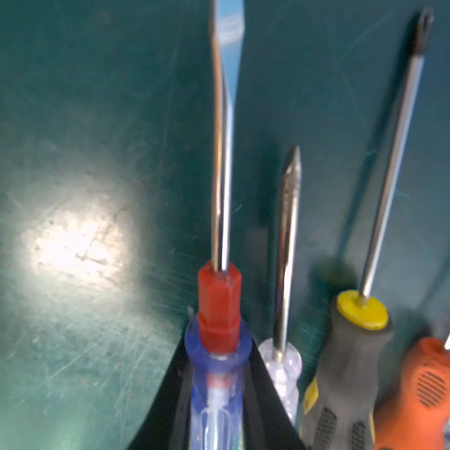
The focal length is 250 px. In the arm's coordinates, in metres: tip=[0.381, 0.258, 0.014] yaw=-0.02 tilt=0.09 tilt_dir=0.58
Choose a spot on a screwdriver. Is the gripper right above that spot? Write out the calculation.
Screwdriver: pixel (340, 394)
Where the gripper would land: (206, 362)
Gap right in the image ≈ 0.043 m
Gap up in the image ≈ 0.002 m
Image right, in the arm's axes = (cos(yaw), sin(yaw)) = (cos(-0.02), sin(-0.02)) = (1.000, -0.020)
Image up, in the arm's axes = (-sin(yaw), cos(yaw)) = (0.020, 1.000)
Move = gap right * image right + gap up * image up = 0.043 * (1.000, -0.020) + 0.002 * (0.020, 1.000) = (0.043, 0.001) m
Target = tip + move = (0.381, 0.258) + (0.043, 0.001) = (0.424, 0.259) m
Length of the move = sqrt(0.043^2 + 0.001^2) = 0.043 m
Lined up (within 0.02 m)? 0.043 >= 0.02, so no
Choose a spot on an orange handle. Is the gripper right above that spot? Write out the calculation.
Orange handle: pixel (410, 419)
Where the gripper would land: (206, 362)
Gap right in the image ≈ 0.079 m
Gap up in the image ≈ -0.021 m
Image right, in the arm's axes = (cos(yaw), sin(yaw)) = (cos(-0.02), sin(-0.02)) = (1.000, -0.020)
Image up, in the arm's axes = (-sin(yaw), cos(yaw)) = (0.020, 1.000)
Move = gap right * image right + gap up * image up = 0.079 * (1.000, -0.020) + (-0.021) * (0.020, 1.000) = (0.079, -0.023) m
Target = tip + move = (0.381, 0.258) + (0.079, -0.023) = (0.460, 0.235) m
Length of the move = sqrt(0.079^2 + (-0.023)^2) = 0.082 m
Lined up (within 0.02 m)? 0.082 >= 0.02, so no
